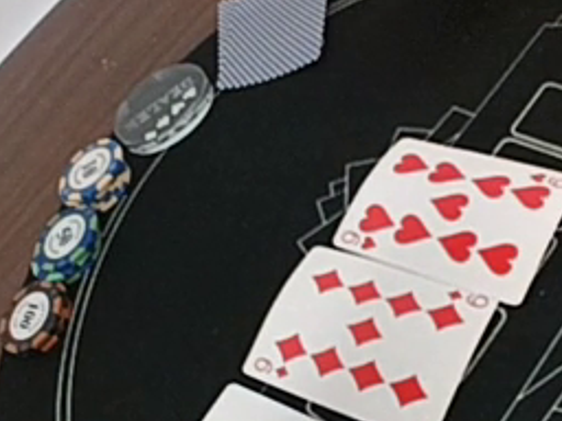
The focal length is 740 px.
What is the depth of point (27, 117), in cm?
45.9
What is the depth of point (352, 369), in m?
0.268
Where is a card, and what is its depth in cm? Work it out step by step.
Location: (367, 338)
Opposite edges: (338, 413), (396, 268)
Size in pixels = √((396 − 338)² + (413 − 268)²) = 156 px
Actual size ≈ 6.0 cm
Distance from the camera = focal length × actual size / size in pixels = 740 × 6.0 / 156 = 28.5 cm
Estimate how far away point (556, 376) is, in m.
0.241
